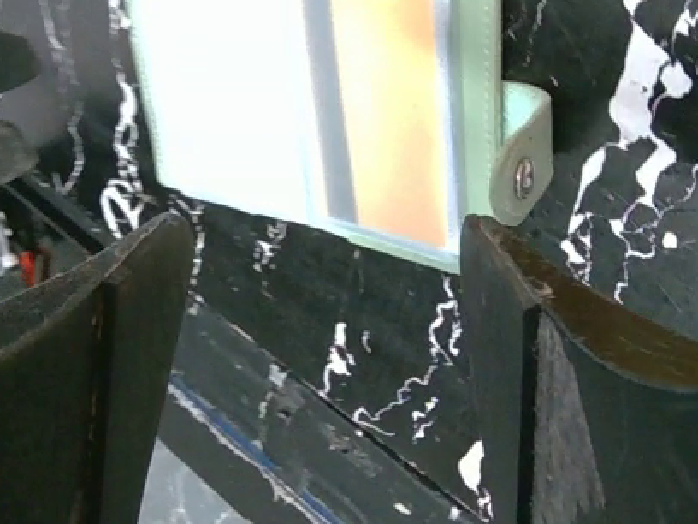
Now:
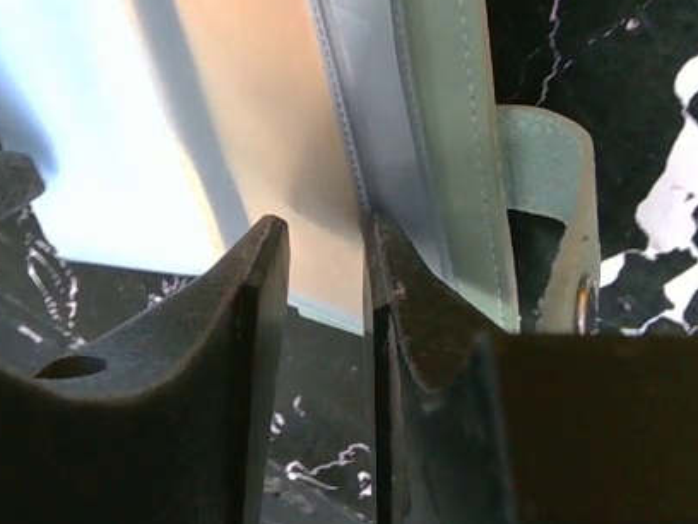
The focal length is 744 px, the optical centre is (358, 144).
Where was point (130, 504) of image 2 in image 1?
on the gripper
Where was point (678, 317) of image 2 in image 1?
[649, 202]
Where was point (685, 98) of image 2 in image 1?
[631, 9]
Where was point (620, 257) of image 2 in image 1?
[601, 151]
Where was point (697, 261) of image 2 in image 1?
[656, 146]
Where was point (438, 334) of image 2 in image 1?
on the gripper
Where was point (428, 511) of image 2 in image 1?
on the gripper
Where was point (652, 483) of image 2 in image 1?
on the gripper
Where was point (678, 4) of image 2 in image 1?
out of view
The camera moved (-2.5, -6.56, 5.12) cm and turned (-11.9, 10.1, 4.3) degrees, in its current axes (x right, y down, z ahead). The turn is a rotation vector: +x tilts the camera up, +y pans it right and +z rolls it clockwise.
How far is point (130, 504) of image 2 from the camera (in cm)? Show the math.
Same point in image 1: it moves with the camera, so can't triangulate
Depth by eye ≈ 5.7 cm
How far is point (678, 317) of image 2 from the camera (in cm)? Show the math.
Same point in image 1: (649, 202)
Lens distortion: small
Without the rotation = (649, 202) rotated by (11.9, -10.1, -4.3) degrees = (505, 31)
Disparity in y = 31 − 317 = -286 px
Pixels from centre = 31 − 144 = -113 px
Depth = (focal length × move down − pixels from centre × move ahead) / disparity = (744 × (-6.56) − (-113) × 5.12) / (-286) = (-4880.64 − (-578.56)) / (-286) = -4302.08 / (-286) = 15.0 cm
